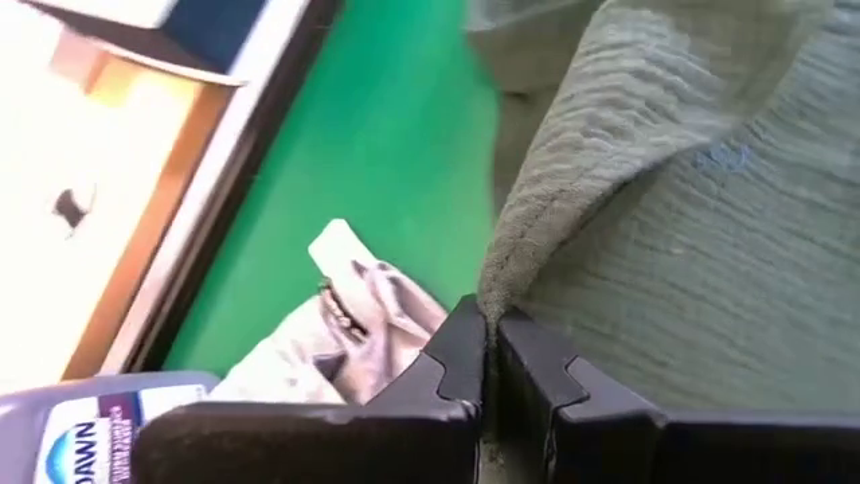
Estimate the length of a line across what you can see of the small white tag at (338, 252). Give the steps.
Actual size: about 3.6 cm
Opposite edges: (319, 268), (357, 238)
Size in pixels = sqrt((357 - 319)^2 + (268 - 238)^2) = 48 px
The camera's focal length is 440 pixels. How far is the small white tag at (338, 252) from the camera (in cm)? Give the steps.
Depth = focal length * actual size / size in pixels = 440 * 3.6 / 48 = 33.0 cm
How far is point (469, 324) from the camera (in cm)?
8.8
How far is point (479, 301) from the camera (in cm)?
9.9
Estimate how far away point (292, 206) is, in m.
0.352
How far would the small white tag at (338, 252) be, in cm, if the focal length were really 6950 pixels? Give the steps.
Depth = focal length * actual size / size in pixels = 6950 * 3.6 / 48 = 521.2 cm
